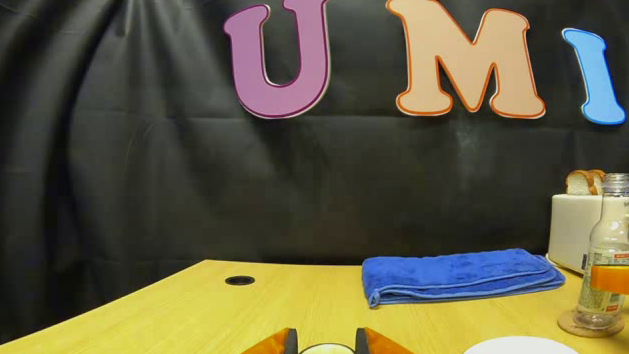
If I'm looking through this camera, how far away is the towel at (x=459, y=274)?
18.5 inches.

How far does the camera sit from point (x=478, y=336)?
10.9 inches.

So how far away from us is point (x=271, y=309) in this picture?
15.8 inches.

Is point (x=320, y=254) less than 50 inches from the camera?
Yes.

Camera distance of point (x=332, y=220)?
25.5 inches.

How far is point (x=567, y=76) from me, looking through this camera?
21.0 inches.

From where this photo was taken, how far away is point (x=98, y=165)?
21.4 inches.

